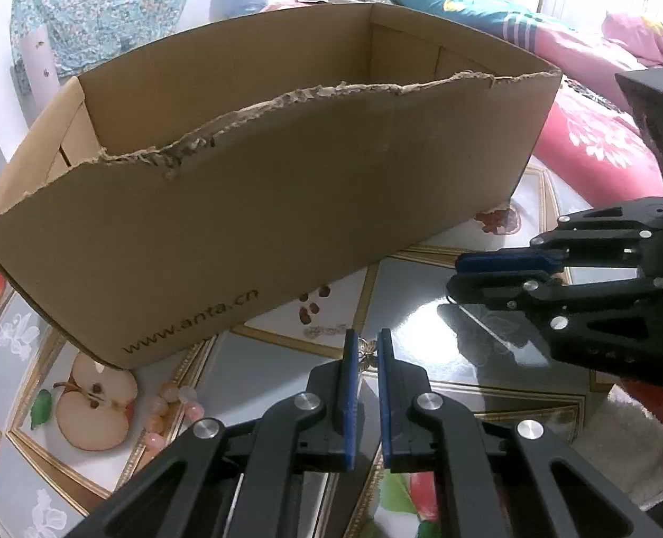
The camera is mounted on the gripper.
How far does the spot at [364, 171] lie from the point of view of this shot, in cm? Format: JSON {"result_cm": 12.9}
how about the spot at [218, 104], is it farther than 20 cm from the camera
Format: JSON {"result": true}
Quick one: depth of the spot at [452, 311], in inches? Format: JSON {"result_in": 6.8}
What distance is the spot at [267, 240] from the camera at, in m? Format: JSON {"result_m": 0.132}
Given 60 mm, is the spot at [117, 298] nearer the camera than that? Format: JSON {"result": false}
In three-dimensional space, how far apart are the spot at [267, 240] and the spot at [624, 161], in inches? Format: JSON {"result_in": 14.5}
